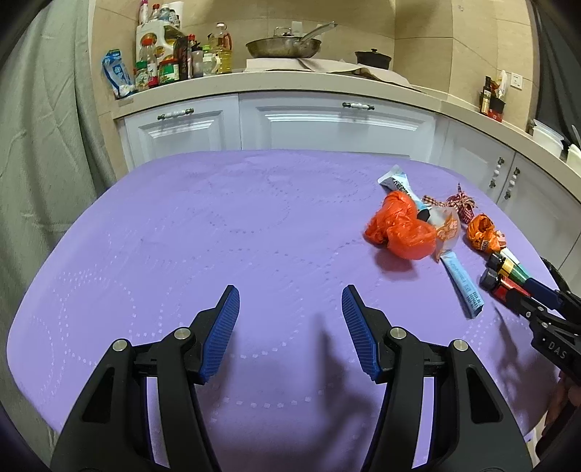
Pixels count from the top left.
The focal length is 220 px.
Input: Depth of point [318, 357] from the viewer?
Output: 13.4 centimetres
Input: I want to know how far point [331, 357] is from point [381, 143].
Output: 83.3 centimetres
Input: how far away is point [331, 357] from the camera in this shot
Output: 13.4 centimetres
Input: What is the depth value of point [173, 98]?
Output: 51.8 centimetres
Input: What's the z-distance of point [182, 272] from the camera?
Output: 18.7 centimetres
